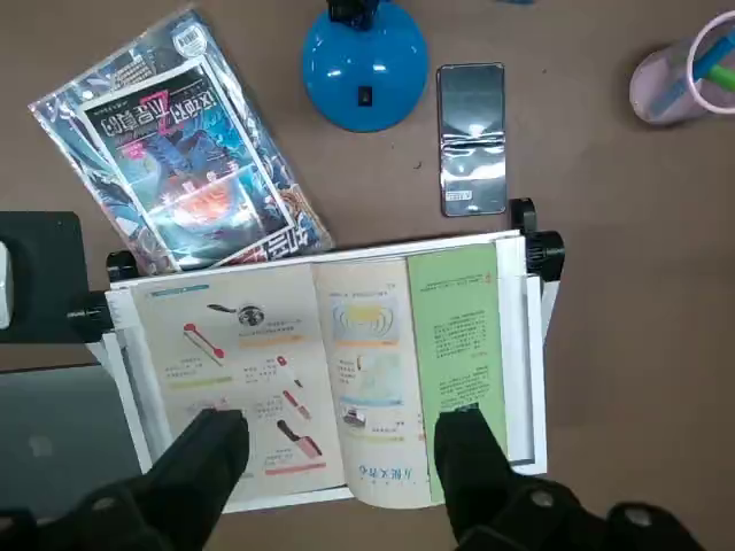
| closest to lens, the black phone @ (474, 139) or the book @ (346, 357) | The book |
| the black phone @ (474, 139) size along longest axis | 16.8 cm |
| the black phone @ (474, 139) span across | 7.7 cm |
